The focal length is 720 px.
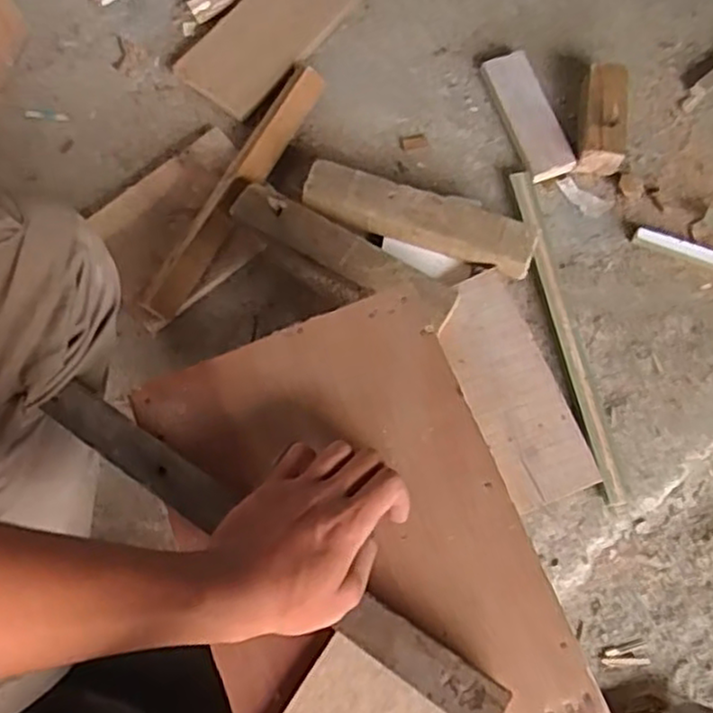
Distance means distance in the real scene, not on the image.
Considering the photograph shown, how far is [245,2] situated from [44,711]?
2.499 ft

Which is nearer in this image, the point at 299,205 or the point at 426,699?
the point at 426,699

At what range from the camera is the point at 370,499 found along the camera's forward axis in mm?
440

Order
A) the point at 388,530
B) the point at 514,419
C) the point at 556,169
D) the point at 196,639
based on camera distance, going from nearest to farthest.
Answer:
the point at 196,639
the point at 388,530
the point at 514,419
the point at 556,169

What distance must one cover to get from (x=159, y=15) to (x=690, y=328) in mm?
703

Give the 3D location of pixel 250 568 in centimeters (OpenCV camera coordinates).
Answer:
(-6.1, 12.2, 41.5)

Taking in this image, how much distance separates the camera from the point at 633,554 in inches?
27.84

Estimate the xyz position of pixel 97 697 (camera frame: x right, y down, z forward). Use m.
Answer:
(-0.216, 0.284, 0.600)

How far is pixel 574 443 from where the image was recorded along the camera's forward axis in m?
0.690

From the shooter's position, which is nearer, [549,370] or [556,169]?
[549,370]

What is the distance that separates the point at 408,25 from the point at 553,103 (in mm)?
195

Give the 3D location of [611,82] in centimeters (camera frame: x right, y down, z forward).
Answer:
(27.9, -30.0, 78.6)

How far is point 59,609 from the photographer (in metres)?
0.302

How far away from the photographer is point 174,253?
2.452ft

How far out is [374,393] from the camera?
1.705ft

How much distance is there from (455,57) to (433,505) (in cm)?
57.8

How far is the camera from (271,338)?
526 mm

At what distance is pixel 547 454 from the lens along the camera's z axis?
694 mm

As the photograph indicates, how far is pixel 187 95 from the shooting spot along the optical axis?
2.675ft

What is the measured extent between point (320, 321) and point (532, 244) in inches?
11.45

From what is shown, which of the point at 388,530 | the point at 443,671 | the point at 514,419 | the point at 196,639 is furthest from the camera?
the point at 514,419

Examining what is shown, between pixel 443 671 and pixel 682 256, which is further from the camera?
pixel 682 256

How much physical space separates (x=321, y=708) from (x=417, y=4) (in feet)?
2.514
